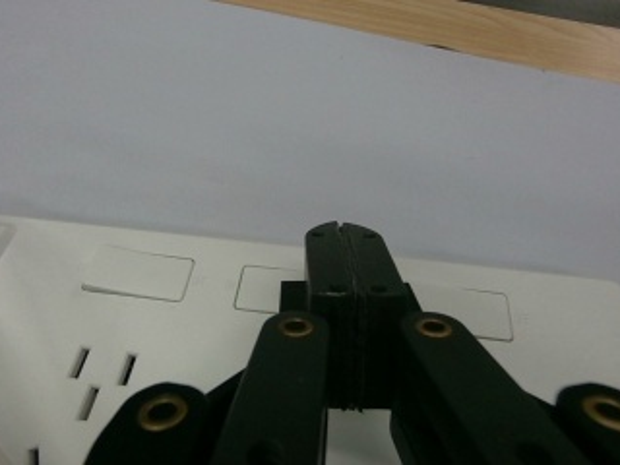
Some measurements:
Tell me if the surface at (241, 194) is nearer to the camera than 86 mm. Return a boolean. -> False
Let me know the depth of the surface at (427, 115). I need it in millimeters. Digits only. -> 195
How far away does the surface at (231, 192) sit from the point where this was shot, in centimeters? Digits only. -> 16.8
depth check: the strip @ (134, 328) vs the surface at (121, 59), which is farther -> surface at (121, 59)
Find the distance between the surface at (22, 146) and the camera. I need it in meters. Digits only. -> 0.183
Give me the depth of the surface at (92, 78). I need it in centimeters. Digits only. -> 21.0
